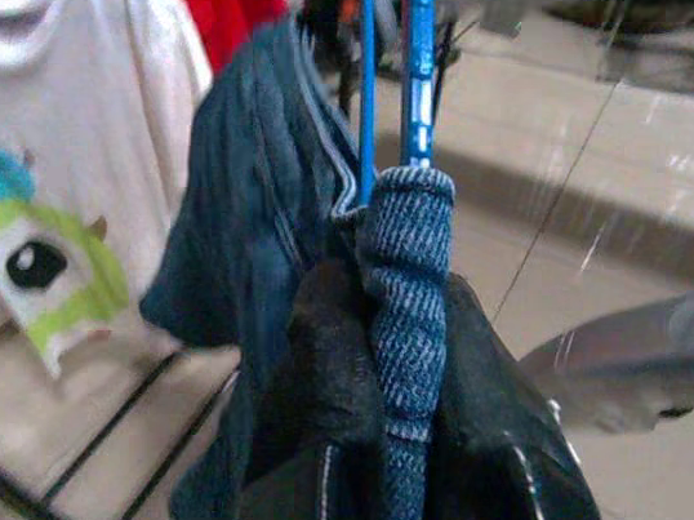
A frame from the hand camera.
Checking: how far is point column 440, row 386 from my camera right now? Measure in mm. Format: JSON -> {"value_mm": 66}
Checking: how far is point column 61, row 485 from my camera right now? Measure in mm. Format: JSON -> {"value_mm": 923}
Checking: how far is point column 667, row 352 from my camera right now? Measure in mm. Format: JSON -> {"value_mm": 440}
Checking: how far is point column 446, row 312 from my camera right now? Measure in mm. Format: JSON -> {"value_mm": 75}
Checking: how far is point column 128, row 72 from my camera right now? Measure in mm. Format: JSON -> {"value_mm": 558}
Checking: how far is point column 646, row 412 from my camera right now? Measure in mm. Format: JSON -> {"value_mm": 476}
